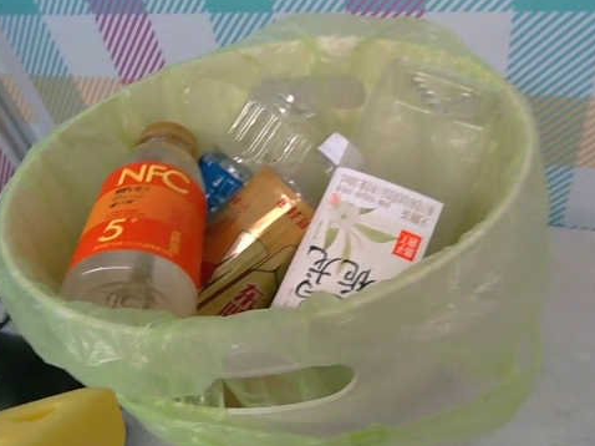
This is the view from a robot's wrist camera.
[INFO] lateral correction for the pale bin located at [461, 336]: right
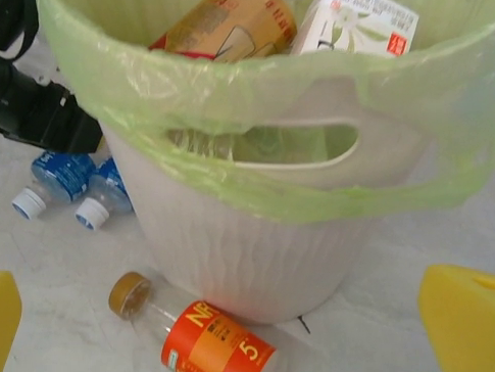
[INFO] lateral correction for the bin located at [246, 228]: right
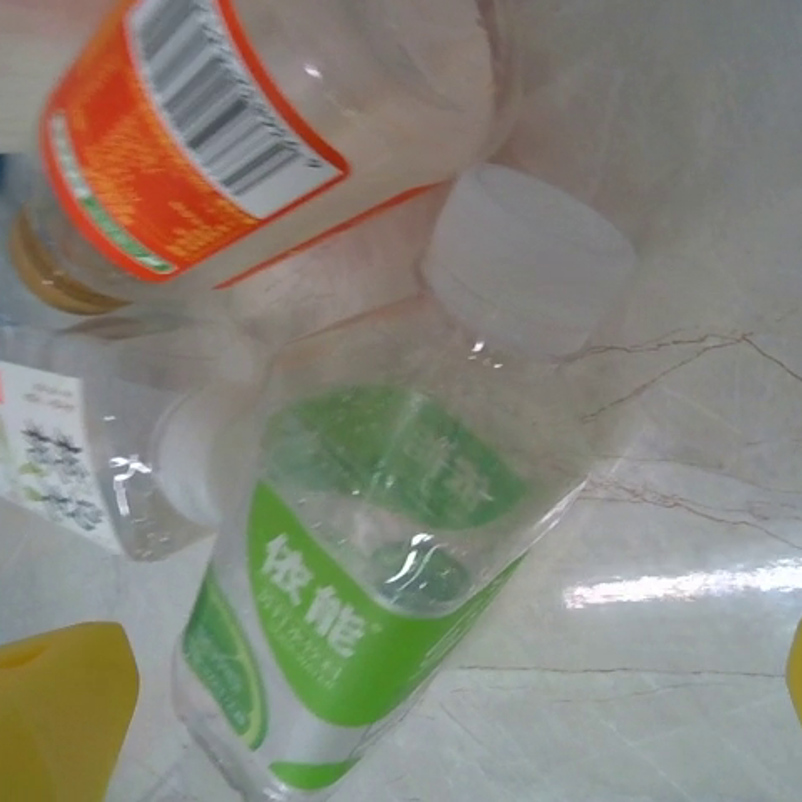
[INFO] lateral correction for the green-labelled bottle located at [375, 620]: left
